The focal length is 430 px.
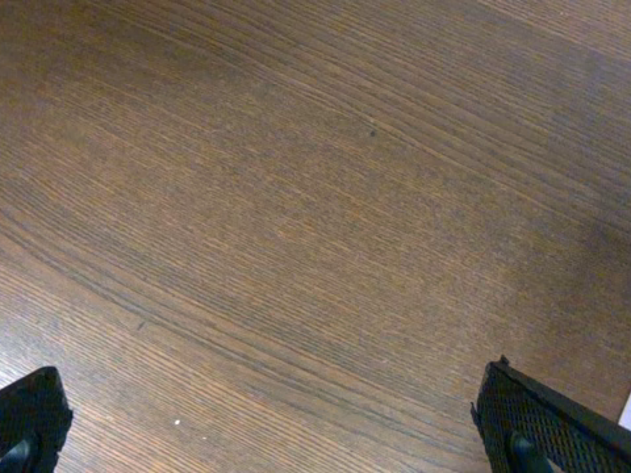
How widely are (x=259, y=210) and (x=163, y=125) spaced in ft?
0.267

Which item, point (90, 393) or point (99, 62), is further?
point (99, 62)

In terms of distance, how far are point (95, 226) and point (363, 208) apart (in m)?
0.163

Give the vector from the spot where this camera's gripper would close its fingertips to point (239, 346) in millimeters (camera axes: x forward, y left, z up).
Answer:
(151, 34, -30)

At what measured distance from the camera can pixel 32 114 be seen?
0.255m

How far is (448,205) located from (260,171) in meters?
0.114

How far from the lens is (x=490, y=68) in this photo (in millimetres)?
275

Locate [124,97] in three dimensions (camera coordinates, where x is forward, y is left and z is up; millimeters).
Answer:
(260, 121, 88)

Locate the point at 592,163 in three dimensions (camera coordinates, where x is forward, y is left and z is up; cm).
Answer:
(27.1, -16.5, 4.4)

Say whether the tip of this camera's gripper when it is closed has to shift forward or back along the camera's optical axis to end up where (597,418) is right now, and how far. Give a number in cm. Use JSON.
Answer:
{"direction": "back", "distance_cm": 2.2}

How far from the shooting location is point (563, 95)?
0.276m

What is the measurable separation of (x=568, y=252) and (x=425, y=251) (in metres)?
0.084

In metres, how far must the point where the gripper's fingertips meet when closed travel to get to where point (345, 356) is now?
0.160

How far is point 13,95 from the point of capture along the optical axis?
0.256m

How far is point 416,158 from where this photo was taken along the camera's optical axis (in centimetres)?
26.5

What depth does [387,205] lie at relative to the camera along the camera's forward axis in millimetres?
261

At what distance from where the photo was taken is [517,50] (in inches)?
10.93

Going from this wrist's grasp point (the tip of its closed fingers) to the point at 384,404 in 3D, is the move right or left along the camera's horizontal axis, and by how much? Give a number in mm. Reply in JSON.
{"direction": "right", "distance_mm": 49}

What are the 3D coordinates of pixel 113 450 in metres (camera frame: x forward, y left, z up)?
(0.234, 0.116, -0.123)

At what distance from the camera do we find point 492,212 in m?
0.264

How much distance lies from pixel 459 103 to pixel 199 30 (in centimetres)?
17.1

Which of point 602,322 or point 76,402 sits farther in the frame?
point 602,322

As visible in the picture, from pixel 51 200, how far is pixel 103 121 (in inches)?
2.31

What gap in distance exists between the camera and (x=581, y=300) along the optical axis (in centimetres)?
26.0

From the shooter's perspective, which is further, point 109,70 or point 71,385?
point 109,70
